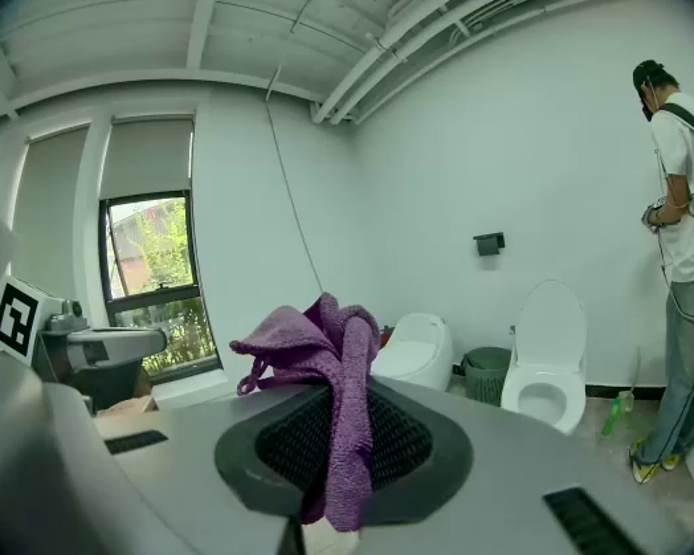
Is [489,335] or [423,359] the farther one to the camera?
[489,335]

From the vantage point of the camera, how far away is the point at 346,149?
192.1 cm

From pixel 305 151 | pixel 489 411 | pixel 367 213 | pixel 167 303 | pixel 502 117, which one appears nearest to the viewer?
pixel 489 411

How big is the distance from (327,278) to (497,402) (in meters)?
1.561

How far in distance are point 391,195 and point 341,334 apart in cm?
186.8

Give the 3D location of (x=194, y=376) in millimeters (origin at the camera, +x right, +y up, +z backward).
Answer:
(-1168, -765, -1217)

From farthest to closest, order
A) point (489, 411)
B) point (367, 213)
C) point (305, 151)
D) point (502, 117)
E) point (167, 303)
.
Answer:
1. point (367, 213)
2. point (305, 151)
3. point (167, 303)
4. point (502, 117)
5. point (489, 411)

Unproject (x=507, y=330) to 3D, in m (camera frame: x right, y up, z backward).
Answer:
(1.115, -0.371, -1.146)

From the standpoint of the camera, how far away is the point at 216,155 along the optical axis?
1186 mm

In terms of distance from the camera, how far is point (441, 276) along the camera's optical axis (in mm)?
1517

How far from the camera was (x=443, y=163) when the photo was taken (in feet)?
4.287

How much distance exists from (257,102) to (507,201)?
2.159 metres

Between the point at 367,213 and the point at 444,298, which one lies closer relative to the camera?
the point at 444,298

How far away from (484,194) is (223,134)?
1.970m

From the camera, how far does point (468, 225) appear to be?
1269 mm

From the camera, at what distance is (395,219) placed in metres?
1.772

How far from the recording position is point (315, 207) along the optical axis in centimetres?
166.3

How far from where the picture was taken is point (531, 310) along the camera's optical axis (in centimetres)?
78.6

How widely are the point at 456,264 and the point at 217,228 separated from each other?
1735 mm

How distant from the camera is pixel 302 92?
140.9 cm

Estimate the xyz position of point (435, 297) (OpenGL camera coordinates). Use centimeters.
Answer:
(73.8, -16.8, -159.2)

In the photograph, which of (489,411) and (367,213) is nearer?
(489,411)

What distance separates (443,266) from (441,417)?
1.608 m
